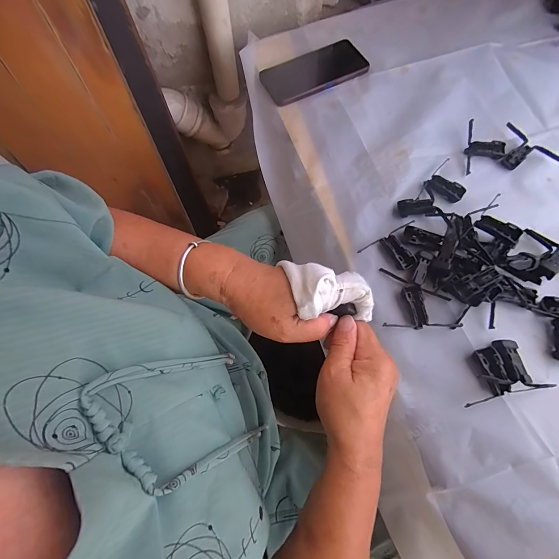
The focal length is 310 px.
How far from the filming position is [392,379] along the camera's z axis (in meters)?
0.247

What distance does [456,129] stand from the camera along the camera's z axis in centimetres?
42.9

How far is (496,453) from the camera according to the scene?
291 millimetres

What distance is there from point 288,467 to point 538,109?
613 mm

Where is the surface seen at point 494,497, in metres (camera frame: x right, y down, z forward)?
(0.196, 0.198, 0.278)

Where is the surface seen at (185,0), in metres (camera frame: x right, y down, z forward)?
(-0.162, -0.483, 0.528)

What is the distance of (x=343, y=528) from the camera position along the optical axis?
0.224m

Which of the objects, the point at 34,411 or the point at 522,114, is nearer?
the point at 34,411

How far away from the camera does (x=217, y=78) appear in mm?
634

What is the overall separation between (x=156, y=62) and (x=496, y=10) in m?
0.628

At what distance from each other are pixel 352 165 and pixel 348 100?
0.120 metres

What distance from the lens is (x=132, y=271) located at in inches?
10.58

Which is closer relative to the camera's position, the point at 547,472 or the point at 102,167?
the point at 547,472

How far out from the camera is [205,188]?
2.994 feet

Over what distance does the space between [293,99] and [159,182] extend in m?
0.363

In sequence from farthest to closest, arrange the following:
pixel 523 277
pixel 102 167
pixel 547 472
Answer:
pixel 102 167 > pixel 523 277 > pixel 547 472

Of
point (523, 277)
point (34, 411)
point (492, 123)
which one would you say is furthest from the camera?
point (492, 123)

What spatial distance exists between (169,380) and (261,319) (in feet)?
0.274

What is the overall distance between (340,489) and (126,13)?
709 mm

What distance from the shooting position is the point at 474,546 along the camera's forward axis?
270 millimetres

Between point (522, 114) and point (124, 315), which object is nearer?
point (124, 315)

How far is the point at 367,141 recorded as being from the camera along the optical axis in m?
0.439

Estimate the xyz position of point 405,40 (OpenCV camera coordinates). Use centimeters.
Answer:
(21.0, -39.8, 50.8)
